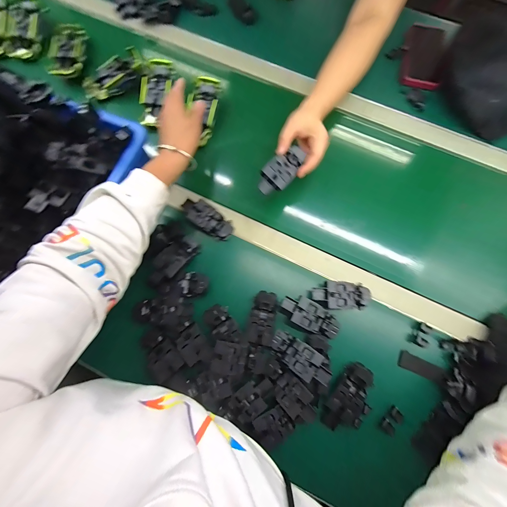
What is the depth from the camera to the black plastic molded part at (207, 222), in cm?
41.5
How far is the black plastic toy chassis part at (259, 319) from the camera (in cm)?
37.3
